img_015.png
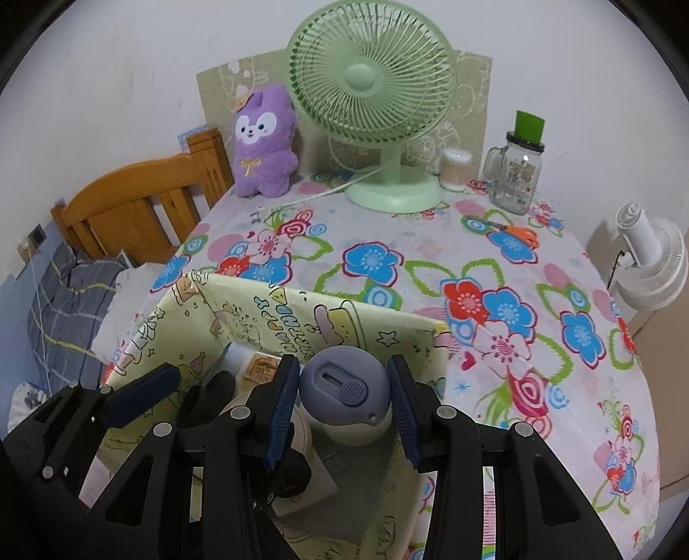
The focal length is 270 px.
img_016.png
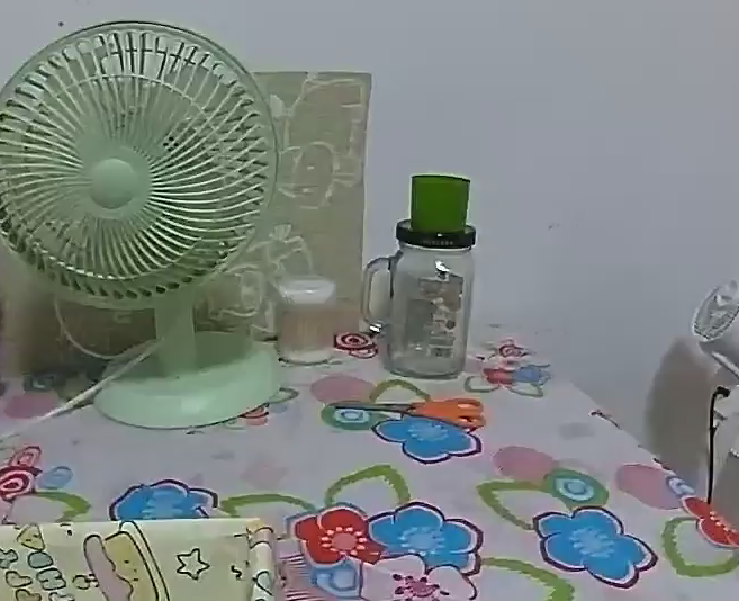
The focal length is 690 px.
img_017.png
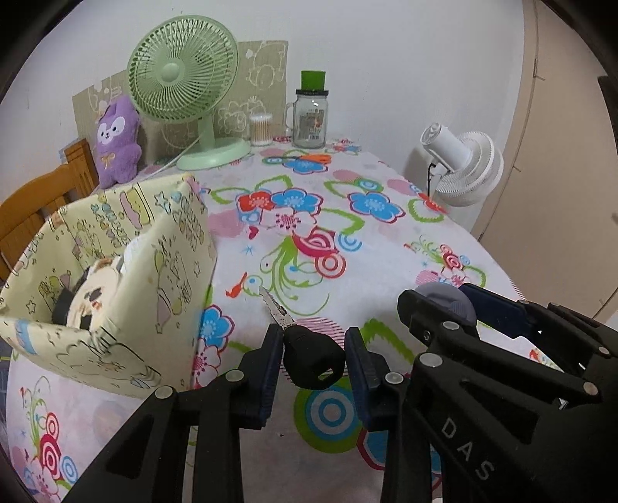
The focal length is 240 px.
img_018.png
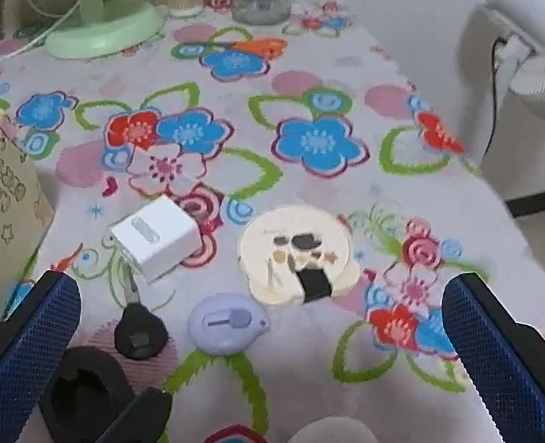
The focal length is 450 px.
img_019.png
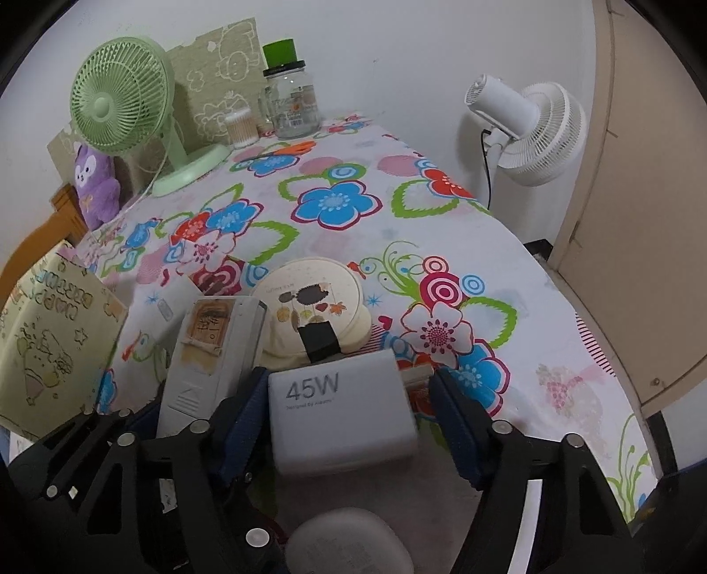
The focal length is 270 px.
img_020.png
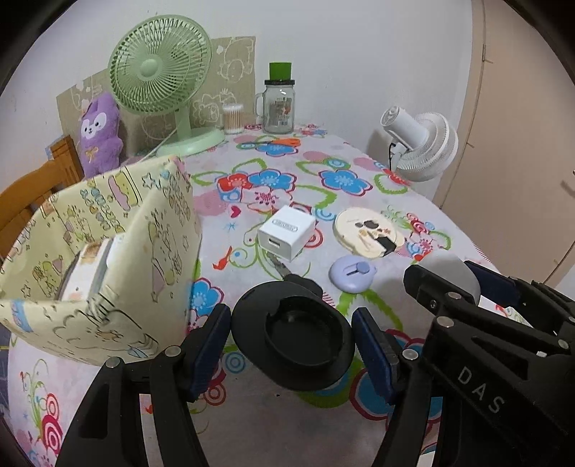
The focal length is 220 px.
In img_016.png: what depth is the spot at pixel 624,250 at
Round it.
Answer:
85cm
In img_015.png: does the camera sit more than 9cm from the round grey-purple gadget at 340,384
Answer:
yes
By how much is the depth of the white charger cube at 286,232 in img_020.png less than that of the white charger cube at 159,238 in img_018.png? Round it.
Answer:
7cm
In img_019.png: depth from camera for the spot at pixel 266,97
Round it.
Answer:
35cm
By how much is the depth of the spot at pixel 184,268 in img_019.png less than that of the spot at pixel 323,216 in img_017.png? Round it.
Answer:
8cm
